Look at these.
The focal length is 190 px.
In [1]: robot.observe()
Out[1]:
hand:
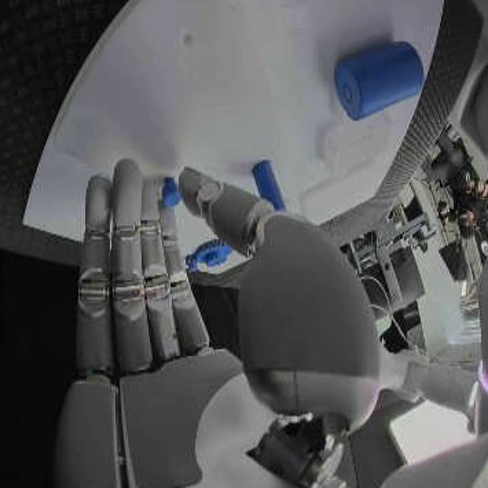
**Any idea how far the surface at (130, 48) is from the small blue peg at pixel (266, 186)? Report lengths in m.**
0.117

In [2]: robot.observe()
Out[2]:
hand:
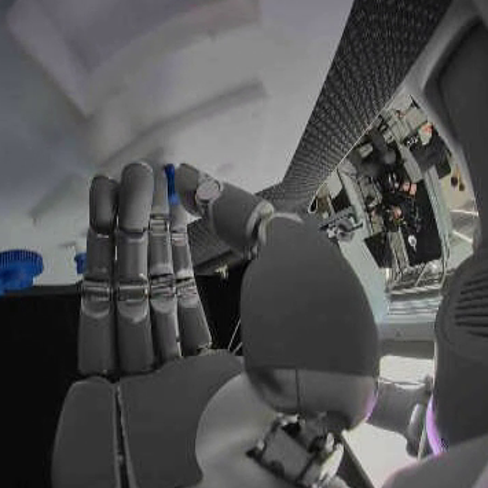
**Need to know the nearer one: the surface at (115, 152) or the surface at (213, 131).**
surface at (115, 152)

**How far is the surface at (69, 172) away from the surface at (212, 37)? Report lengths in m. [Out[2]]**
0.100

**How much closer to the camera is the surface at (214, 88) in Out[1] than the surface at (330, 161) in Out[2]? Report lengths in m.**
0.186

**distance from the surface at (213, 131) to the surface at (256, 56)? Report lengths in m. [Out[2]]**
0.046

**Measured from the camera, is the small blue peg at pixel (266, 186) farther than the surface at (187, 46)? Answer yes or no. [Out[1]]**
yes

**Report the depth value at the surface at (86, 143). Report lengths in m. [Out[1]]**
0.081

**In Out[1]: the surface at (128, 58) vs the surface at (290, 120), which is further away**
surface at (290, 120)

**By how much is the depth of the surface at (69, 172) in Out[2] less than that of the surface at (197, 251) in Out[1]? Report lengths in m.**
0.199

